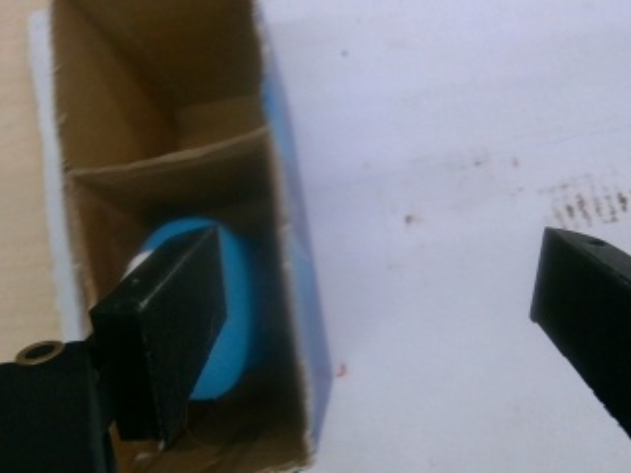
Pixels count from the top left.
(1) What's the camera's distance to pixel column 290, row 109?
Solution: Approx. 0.370 meters.
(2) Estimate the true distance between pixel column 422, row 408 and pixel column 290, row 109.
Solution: Approx. 0.273 meters.
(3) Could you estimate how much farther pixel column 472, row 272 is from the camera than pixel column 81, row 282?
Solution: Approx. 0.144 meters.
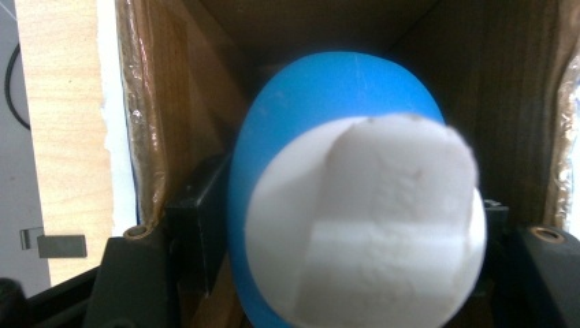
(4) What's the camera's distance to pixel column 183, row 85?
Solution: Approx. 0.090 meters.
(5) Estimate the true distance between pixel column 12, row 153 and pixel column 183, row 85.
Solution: Approx. 1.253 meters.
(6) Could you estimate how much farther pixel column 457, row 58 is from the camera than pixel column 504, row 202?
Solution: Approx. 0.030 meters.
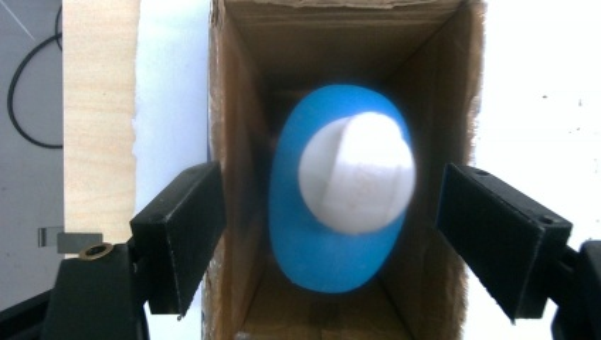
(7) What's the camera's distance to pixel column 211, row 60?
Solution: Approx. 0.114 meters.
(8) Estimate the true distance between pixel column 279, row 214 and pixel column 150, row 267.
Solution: Approx. 0.053 meters.
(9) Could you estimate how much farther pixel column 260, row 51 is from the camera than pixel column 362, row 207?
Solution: Approx. 0.076 meters.
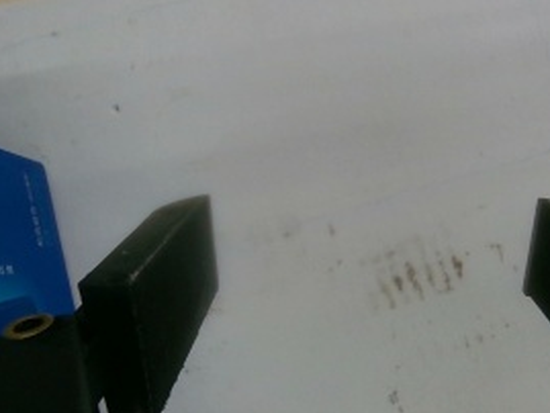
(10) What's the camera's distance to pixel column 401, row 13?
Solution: Approx. 0.324 meters.
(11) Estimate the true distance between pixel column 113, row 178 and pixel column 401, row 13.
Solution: Approx. 0.242 meters.
